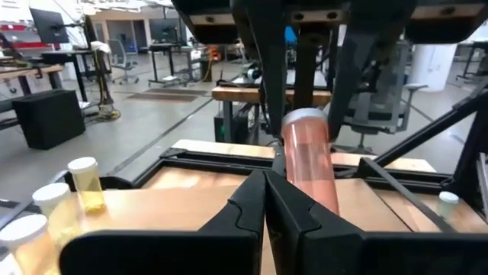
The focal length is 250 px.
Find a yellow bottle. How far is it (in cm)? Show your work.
Location: (84, 166)
Edge pixels: (80, 158), (99, 210)
Apparent span = sqrt((99 - 80)^2 + (210 - 158)^2) = 55 px
Real span: about 6.4 cm
Depth = focal length * real span / apparent span = 250 * 6.4 / 55 = 29.1 cm
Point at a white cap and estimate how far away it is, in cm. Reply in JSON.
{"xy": [27, 228], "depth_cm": 18.3}
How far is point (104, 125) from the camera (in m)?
3.498
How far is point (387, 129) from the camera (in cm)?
181.8
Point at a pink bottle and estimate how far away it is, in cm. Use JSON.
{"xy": [314, 149], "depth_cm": 14.4}
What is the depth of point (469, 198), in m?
0.510
